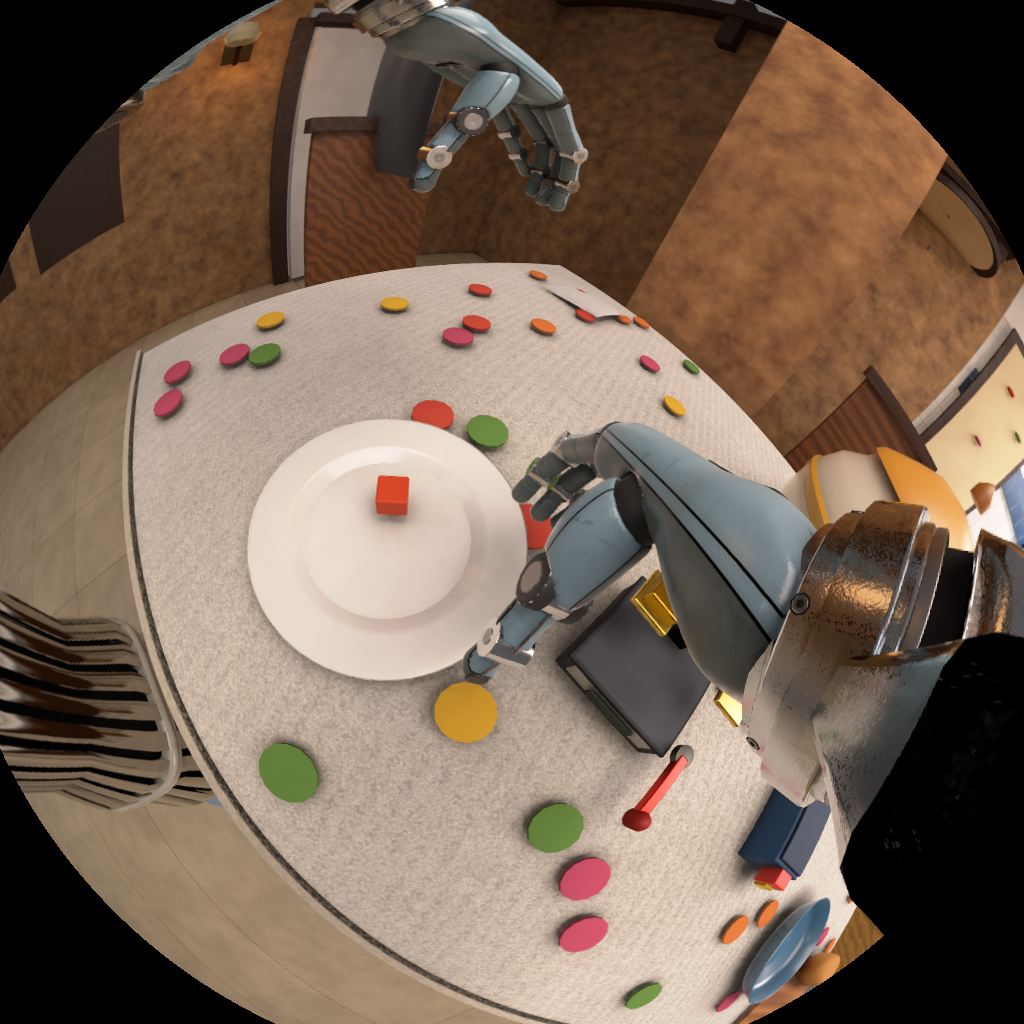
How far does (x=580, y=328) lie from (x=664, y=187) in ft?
6.58

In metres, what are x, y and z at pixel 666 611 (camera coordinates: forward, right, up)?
(0.207, 0.104, -0.067)

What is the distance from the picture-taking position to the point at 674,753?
8.26 inches

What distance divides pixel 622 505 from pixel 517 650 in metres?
0.07

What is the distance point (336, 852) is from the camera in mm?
141

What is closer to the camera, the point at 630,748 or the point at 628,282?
the point at 630,748

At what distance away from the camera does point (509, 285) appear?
663 millimetres

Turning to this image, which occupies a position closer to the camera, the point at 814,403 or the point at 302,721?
the point at 302,721

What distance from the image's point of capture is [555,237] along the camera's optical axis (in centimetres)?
207.7

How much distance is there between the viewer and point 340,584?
10.07 inches

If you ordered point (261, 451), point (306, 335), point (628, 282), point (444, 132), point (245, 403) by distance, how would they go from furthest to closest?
point (628, 282)
point (306, 335)
point (245, 403)
point (261, 451)
point (444, 132)

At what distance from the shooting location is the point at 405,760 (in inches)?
8.03

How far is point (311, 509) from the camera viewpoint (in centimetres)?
27.9

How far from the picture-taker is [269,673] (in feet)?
0.67

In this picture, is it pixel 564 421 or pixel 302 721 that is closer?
pixel 302 721

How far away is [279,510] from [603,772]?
376mm

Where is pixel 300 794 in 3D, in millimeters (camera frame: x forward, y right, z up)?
(153, -155, -208)

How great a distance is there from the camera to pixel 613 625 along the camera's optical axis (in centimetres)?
27.1

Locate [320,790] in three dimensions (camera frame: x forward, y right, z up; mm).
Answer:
(168, -147, -213)

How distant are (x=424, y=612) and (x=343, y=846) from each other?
0.721 feet

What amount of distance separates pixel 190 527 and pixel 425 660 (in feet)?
0.89

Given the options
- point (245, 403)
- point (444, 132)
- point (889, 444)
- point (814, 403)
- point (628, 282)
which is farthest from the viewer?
point (628, 282)

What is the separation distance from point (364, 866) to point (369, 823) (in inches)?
1.77
